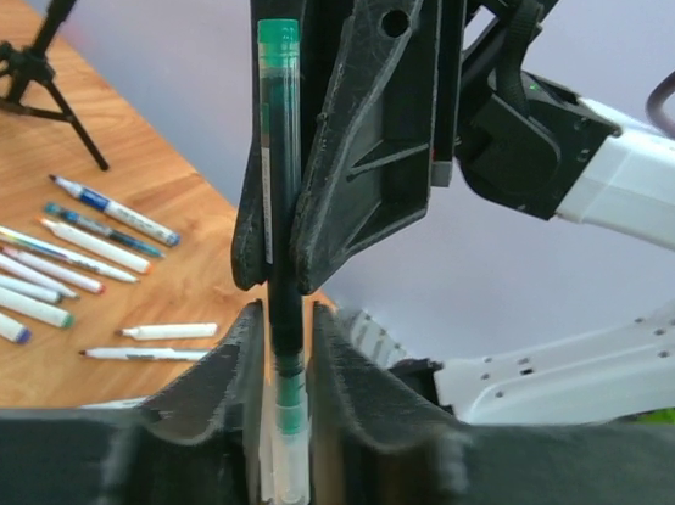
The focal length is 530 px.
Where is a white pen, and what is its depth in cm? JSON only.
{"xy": [63, 231], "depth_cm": 45.9}
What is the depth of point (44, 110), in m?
0.52
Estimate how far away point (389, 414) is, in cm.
7.5
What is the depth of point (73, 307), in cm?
42.3
